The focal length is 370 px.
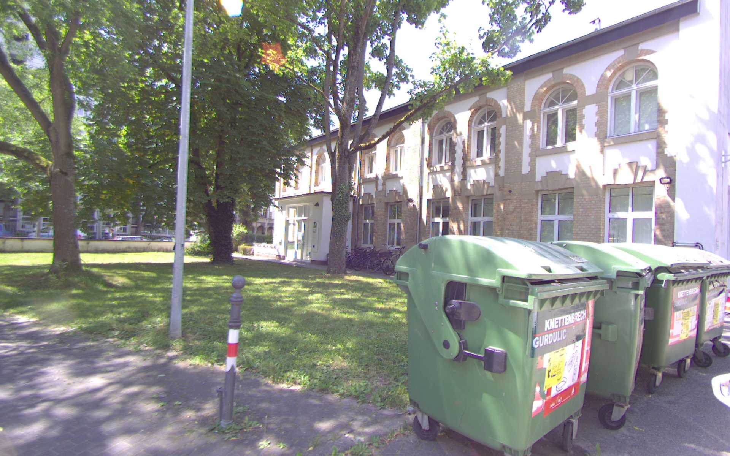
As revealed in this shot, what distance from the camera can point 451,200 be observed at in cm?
1571

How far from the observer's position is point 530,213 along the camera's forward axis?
1304 centimetres

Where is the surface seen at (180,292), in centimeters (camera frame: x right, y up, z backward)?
(-369, -117, -738)

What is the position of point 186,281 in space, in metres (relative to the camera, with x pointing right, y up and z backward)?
(-4.41, -1.19, -9.12)

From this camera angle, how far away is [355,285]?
9.44 meters

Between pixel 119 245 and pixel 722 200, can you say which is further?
pixel 119 245

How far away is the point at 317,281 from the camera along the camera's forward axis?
9755 millimetres

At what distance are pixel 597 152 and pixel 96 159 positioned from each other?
52.8 ft

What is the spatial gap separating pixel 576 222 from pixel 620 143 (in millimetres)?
2534

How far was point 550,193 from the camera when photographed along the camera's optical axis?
43.3ft

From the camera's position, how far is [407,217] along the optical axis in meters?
17.6

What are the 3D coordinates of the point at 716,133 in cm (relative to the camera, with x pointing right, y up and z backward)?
(903, 243, -970)

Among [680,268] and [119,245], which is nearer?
[680,268]

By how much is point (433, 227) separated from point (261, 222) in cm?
5985

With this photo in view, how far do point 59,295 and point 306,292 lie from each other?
14.7 feet

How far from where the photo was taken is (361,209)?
20879 millimetres

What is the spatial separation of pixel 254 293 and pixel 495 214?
969 cm

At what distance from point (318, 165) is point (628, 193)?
17999 mm

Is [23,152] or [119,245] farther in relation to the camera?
[119,245]

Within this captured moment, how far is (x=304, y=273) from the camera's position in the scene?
11364 millimetres

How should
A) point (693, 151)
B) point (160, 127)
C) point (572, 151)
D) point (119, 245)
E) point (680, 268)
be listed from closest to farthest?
point (680, 268), point (693, 151), point (572, 151), point (160, 127), point (119, 245)

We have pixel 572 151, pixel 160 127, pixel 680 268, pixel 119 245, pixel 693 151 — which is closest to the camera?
pixel 680 268

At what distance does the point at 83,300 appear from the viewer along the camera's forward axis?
6337 millimetres
